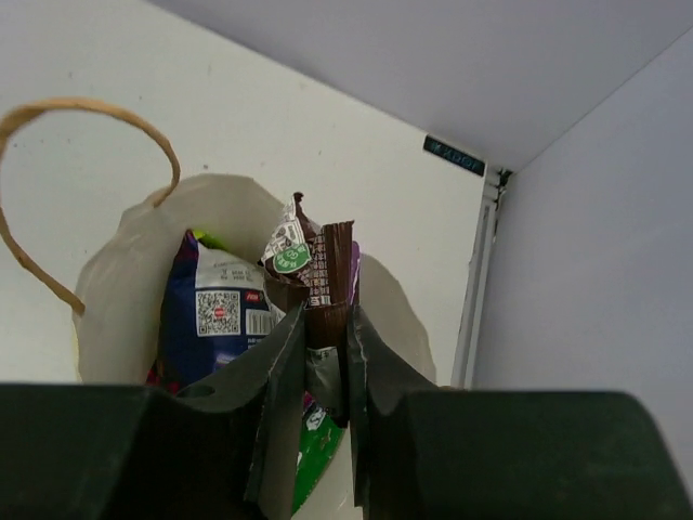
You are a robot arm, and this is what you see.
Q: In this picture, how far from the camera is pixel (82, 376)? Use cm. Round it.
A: 20
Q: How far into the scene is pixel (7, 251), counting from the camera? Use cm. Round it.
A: 44
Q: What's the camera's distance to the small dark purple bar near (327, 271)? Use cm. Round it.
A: 15
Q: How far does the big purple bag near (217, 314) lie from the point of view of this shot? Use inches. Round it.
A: 12
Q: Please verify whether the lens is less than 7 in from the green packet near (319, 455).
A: no
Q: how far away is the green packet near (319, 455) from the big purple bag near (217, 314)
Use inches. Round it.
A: 5
